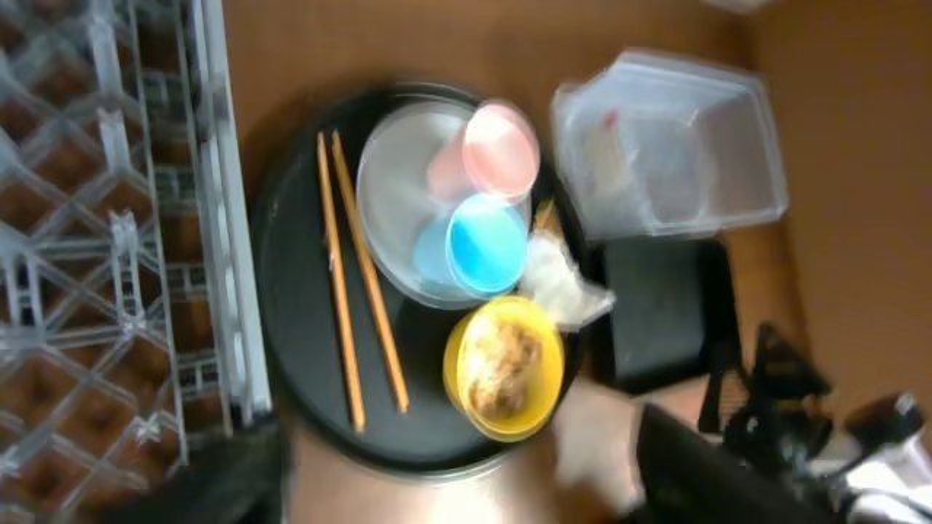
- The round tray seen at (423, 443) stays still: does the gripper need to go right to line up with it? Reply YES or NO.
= NO
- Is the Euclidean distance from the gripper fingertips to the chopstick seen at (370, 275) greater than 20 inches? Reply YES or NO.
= NO
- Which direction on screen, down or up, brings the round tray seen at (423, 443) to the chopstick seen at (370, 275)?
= up
